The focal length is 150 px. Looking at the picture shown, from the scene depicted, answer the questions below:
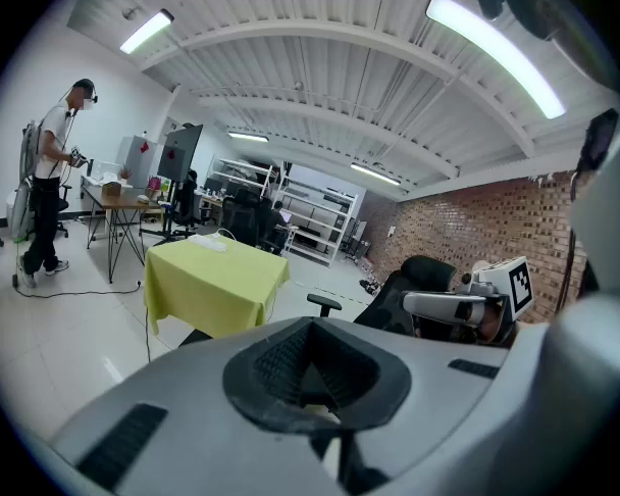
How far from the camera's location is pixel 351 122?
2.015m

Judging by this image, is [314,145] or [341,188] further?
[341,188]

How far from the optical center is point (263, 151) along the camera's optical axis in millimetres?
4058

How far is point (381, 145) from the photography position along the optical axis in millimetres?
2474

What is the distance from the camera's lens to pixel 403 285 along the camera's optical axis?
2.636 feet

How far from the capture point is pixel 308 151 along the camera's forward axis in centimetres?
364.1

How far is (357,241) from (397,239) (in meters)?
2.299

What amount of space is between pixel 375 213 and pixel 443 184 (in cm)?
325.7

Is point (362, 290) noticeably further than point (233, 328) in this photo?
Yes

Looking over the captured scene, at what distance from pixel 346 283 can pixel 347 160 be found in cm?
301.3

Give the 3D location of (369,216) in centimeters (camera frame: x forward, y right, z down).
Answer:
(561.2, 228.3, -118.6)

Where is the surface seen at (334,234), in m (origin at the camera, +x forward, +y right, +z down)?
(5.108, 0.838, -0.463)

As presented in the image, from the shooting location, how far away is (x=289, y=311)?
1.730m

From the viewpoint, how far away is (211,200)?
2.847 metres

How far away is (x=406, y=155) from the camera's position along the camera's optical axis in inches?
95.56

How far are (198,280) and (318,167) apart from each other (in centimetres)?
425.9

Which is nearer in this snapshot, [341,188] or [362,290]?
[362,290]

